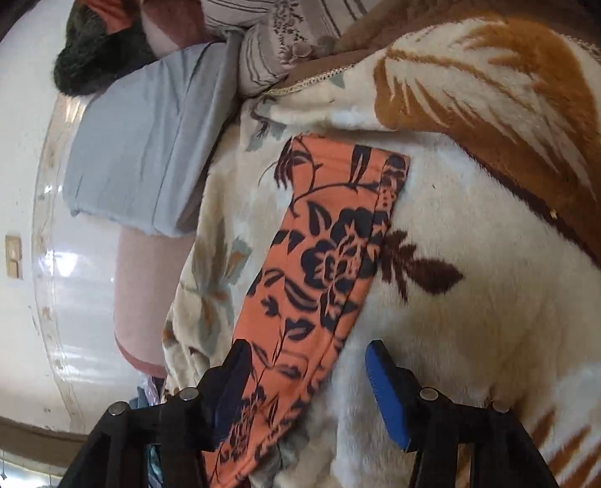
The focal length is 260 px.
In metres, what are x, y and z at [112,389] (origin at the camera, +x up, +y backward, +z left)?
(-0.678, -0.860, 0.947)

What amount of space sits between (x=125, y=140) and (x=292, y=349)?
44.2cm

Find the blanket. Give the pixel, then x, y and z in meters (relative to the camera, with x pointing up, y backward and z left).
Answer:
(489, 315), at (-0.027, -0.082, -0.078)

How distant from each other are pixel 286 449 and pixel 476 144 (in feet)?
0.754

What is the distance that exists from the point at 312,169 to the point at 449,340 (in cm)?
13.6

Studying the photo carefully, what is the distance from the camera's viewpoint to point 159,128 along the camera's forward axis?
0.327 meters

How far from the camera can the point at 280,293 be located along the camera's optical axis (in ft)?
0.561

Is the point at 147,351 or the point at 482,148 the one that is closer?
the point at 482,148

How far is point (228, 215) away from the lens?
328mm

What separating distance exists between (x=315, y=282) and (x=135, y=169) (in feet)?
1.210

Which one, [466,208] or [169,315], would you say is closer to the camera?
[466,208]

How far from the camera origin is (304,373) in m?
0.141

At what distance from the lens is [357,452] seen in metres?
0.108

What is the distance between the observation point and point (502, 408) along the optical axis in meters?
0.051

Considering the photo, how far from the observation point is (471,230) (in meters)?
0.098

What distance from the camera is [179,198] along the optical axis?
0.341 m

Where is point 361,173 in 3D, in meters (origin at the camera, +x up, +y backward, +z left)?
(0.043, -0.146, -0.036)

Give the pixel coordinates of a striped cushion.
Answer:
(284, 19)

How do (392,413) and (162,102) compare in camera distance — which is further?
(162,102)
